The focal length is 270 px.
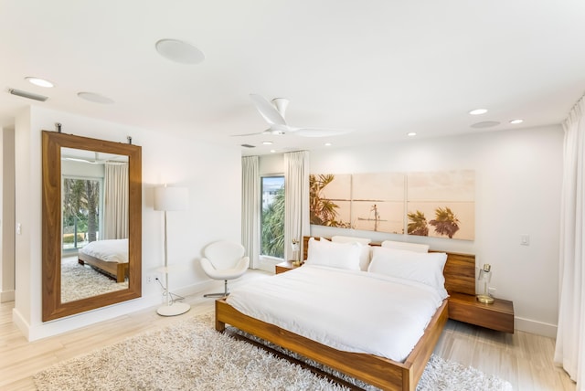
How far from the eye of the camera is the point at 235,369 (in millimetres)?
2465

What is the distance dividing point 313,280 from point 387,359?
4.76 ft

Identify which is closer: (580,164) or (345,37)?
(345,37)

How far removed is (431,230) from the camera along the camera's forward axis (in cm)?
395

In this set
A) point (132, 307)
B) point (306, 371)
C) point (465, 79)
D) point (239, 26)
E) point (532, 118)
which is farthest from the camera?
point (132, 307)

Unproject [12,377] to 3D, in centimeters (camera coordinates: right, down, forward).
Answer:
(-240, 156, 235)

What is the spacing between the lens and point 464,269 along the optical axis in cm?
360

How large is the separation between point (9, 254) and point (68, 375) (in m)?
2.86

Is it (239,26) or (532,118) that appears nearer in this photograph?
(239,26)

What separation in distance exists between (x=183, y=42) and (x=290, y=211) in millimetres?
4023

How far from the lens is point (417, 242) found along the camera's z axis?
4.08 m

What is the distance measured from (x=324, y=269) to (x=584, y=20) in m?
3.38

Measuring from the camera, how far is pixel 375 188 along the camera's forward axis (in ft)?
14.6

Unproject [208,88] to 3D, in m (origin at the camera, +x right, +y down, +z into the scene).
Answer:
(-0.70, -0.89, 2.28)

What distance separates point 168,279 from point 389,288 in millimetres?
3153

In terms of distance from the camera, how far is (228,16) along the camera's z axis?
138 centimetres

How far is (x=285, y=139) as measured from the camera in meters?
4.23

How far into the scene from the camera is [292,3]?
1272 millimetres

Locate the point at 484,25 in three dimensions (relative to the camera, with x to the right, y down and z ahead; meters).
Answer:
(0.99, -0.88, 1.42)

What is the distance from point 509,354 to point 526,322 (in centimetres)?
82

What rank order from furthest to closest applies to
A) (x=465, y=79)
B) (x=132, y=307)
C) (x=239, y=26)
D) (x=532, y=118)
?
(x=132, y=307) > (x=532, y=118) > (x=465, y=79) > (x=239, y=26)

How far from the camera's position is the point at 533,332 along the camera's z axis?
10.8 ft

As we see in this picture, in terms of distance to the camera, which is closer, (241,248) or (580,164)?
(580,164)
